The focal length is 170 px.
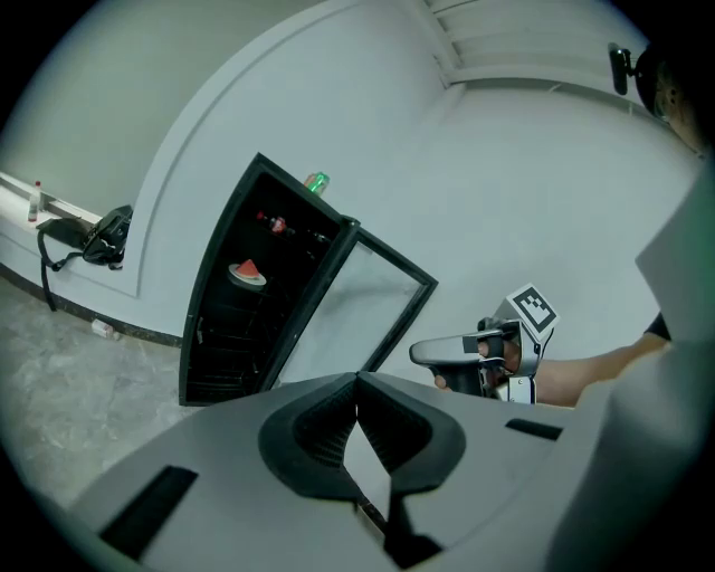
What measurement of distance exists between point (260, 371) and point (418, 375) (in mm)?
713

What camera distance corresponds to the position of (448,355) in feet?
0.560

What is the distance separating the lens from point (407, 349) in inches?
25.03

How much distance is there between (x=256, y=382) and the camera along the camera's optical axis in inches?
28.14

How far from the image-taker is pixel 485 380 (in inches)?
7.01

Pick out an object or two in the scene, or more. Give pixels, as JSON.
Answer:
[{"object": "plate", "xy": [259, 280]}]

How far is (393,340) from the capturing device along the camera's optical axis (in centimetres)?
66.2

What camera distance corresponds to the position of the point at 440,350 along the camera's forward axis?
17.9 centimetres

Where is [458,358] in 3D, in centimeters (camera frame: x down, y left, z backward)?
(8.1, -11.3, -16.4)

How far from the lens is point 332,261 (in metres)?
0.575

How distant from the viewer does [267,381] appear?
660 millimetres

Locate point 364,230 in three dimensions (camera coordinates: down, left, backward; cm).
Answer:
(-19.4, -2.6, -57.5)
